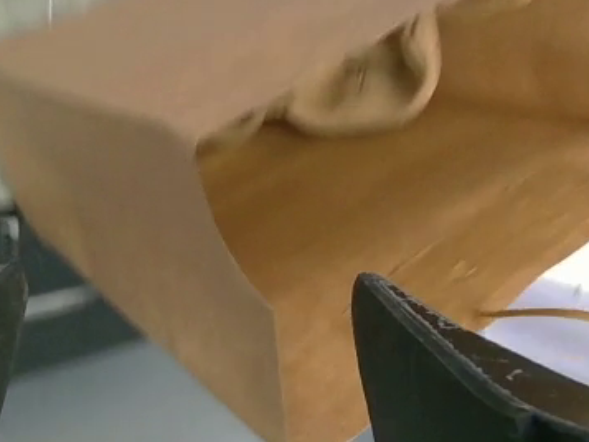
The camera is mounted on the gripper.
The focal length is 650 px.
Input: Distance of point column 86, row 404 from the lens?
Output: 0.499 metres
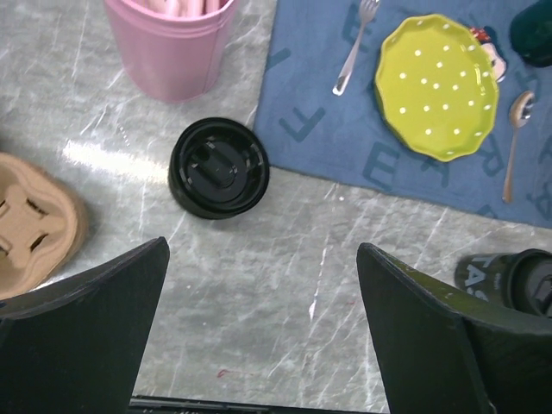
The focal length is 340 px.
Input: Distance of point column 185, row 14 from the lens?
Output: 0.280 metres
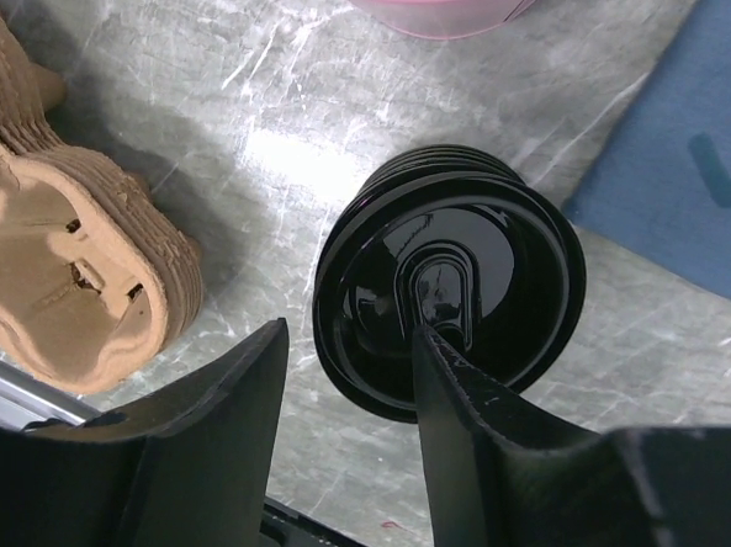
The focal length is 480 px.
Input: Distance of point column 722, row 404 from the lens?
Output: 0.248 metres
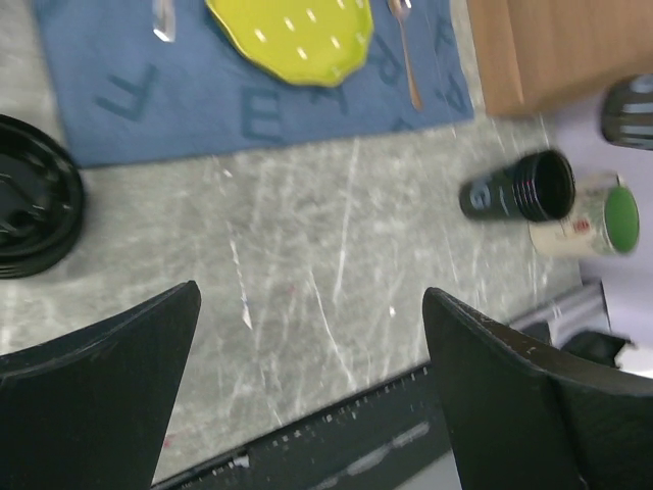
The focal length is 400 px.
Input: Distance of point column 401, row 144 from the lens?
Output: 0.499 metres
